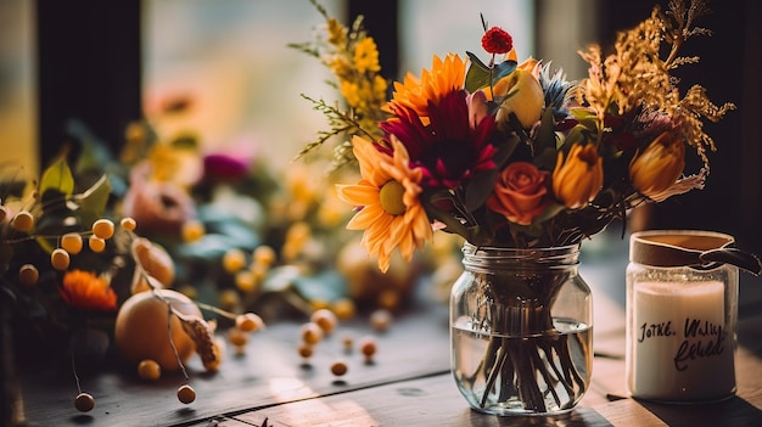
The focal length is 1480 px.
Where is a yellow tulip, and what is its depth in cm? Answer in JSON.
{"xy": [521, 95], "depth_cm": 97.4}
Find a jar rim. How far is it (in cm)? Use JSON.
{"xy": [521, 256], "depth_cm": 99.6}
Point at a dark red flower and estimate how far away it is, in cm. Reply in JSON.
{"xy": [444, 141], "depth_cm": 97.4}
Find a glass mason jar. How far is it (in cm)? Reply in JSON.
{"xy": [681, 318], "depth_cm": 103.3}
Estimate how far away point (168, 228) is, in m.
1.387
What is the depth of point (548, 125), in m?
0.977
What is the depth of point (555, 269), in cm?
101.0
